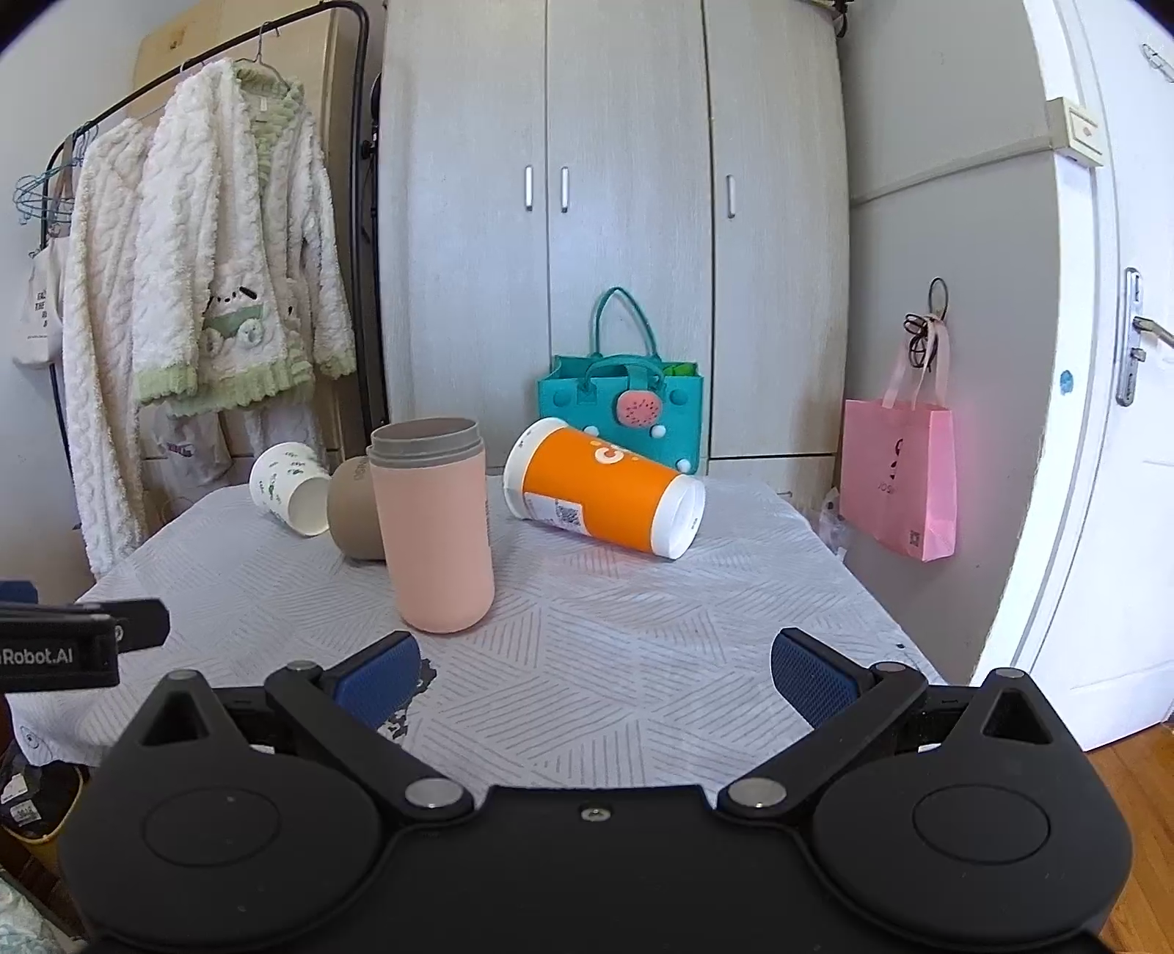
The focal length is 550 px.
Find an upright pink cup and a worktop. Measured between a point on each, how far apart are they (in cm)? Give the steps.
Upright pink cup: pixel (434, 525), depth ≈ 27.4 cm
Worktop: pixel (660, 609), depth ≈ 33.1 cm
Gap across the image ≈ 13.3 cm
Depth gap = 33.1 − 27.4 = 5.7 cm
Distance = √(gap across the image² + depth gap²) = √(13.3² + 5.7²) = 14.5 cm
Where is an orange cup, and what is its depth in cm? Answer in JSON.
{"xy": [605, 487], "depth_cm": 38.6}
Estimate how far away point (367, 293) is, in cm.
120.3
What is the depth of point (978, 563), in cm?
74.5
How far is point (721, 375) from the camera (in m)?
1.162
